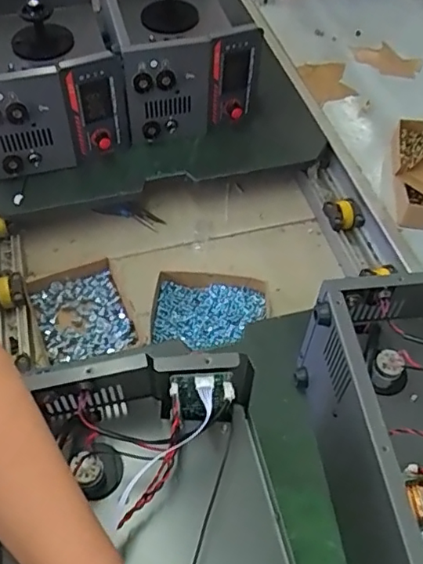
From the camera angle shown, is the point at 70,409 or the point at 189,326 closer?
the point at 70,409

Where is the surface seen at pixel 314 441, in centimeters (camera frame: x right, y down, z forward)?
(12.0, 18.6, 64.7)

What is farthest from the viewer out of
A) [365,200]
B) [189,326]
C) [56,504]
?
[365,200]

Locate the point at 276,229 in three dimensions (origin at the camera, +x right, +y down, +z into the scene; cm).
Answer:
(10.9, -9.0, 93.2)

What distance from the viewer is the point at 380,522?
0.59 m

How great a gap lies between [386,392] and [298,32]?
89.2cm

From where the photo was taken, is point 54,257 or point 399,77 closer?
point 54,257

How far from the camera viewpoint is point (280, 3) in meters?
1.18

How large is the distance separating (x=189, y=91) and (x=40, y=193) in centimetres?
28.7

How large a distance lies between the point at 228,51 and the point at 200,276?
35.1cm

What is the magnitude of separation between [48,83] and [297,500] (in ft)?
2.09

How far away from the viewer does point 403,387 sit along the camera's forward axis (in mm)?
592

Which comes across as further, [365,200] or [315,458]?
[365,200]

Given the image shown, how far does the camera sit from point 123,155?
2.979 ft

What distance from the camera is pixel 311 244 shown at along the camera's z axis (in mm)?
920

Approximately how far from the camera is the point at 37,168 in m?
0.86

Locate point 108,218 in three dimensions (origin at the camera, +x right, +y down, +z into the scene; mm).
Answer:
(-179, -110, 946)

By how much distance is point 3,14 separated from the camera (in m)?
0.91

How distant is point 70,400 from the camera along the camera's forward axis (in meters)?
0.55

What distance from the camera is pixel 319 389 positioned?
0.67 m

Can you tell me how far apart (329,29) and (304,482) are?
0.91 metres

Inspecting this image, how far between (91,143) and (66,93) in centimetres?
10.1

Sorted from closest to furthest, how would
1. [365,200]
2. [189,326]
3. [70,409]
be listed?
1. [70,409]
2. [189,326]
3. [365,200]
